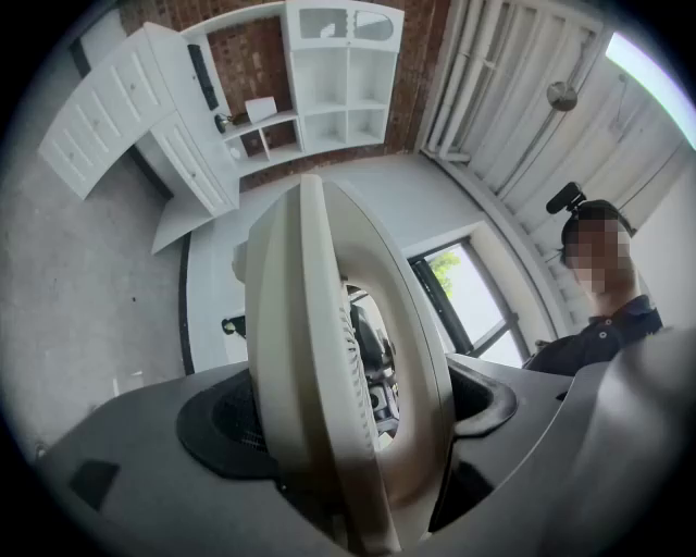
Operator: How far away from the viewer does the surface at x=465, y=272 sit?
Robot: 141.5 centimetres.
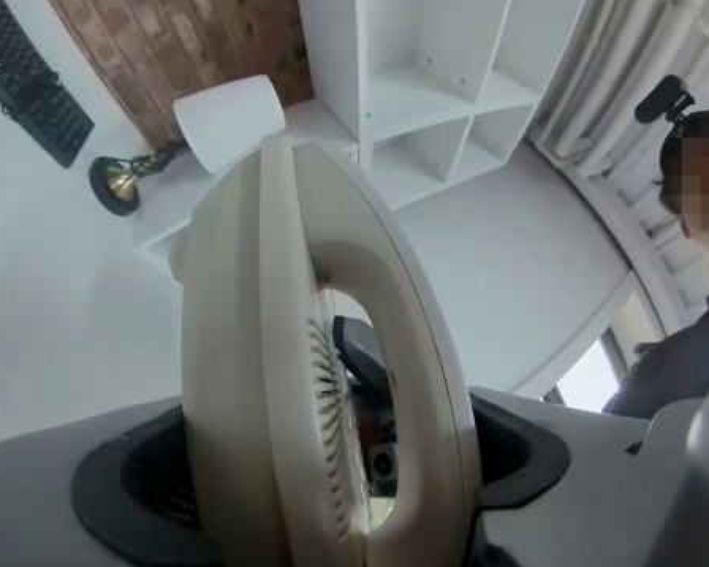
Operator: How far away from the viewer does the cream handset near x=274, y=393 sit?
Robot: 5.4 centimetres.
